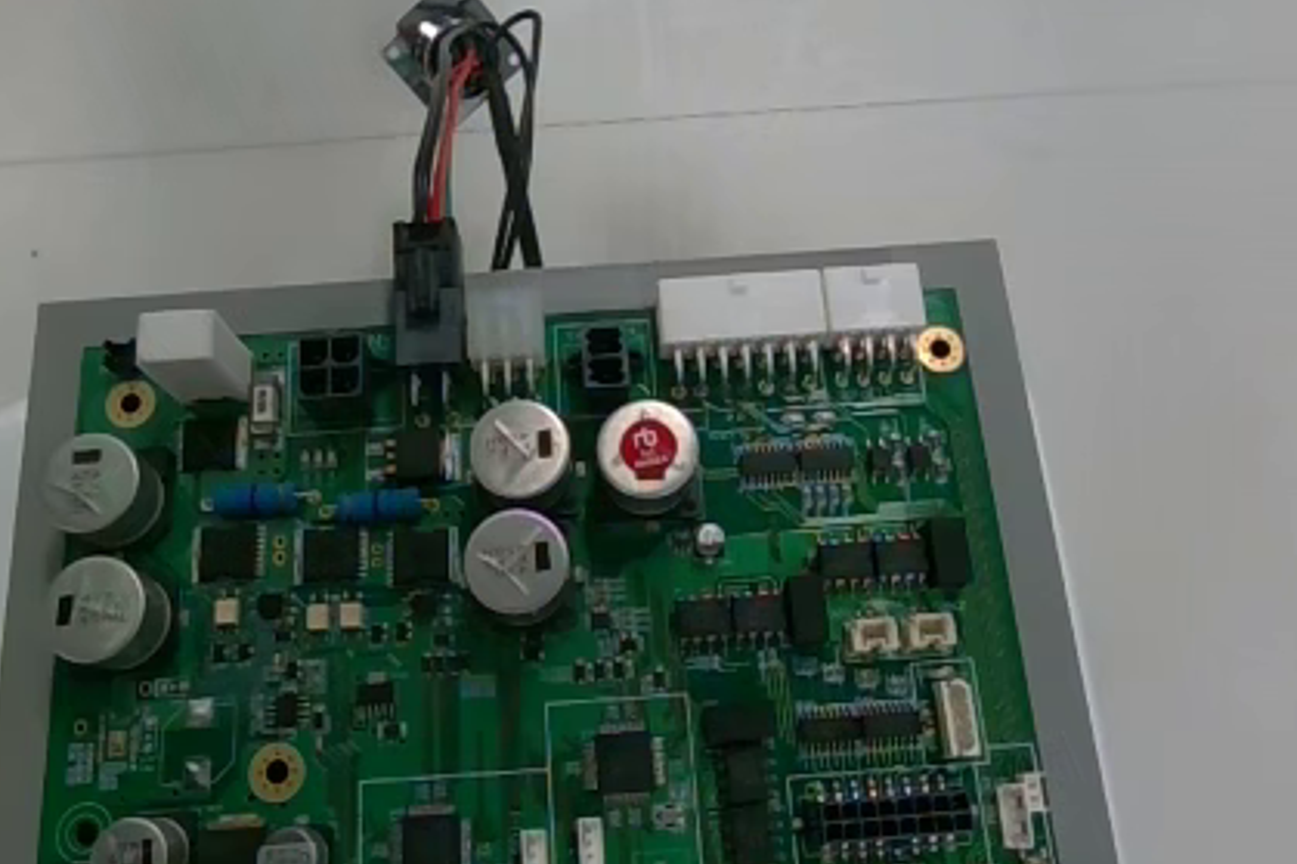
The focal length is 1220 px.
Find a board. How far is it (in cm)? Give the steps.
Position in the image: (797, 806)
Opposite edges: (47, 764), (1029, 696)
Span in pixels = √((1029 - 47)² + (764 - 696)²) = 984 px
Physical span ≈ 17.5 cm
Distance = focal length × physical span / span in pixels = 1220 × 17.5 / 984 = 21.7 cm
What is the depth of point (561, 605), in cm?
22.0
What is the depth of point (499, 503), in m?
0.220
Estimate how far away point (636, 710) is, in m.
0.216
